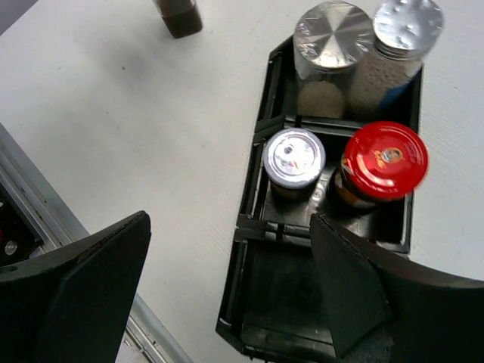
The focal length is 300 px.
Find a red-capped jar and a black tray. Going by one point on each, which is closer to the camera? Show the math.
Red-capped jar: pixel (383, 165), depth ≈ 24.0 cm
Black tray: pixel (271, 318), depth ≈ 35.4 cm
Comparison: 24.0 < 35.4
Closer: red-capped jar
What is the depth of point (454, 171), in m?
0.360
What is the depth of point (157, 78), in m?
0.461
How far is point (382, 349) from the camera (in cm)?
7.5
